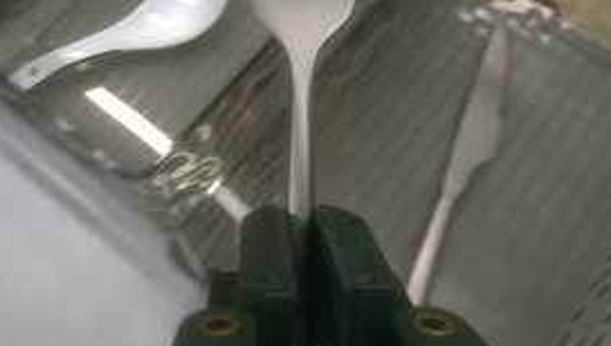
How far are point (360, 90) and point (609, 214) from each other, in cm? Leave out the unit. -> 14
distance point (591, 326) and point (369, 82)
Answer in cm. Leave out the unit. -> 16
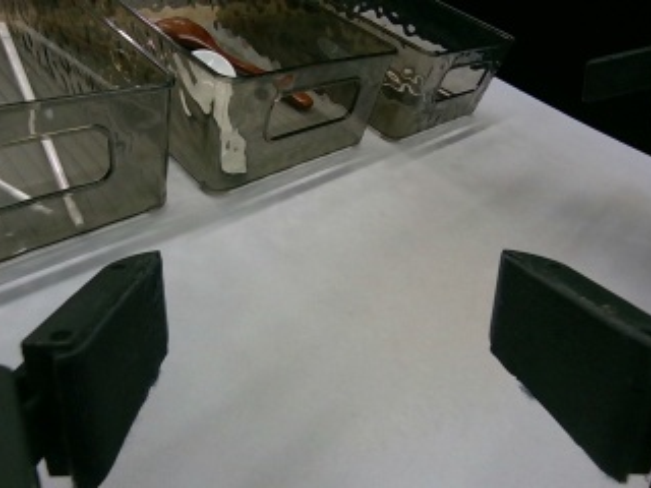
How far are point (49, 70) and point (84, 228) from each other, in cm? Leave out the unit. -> 17
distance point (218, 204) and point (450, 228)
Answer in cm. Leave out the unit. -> 16
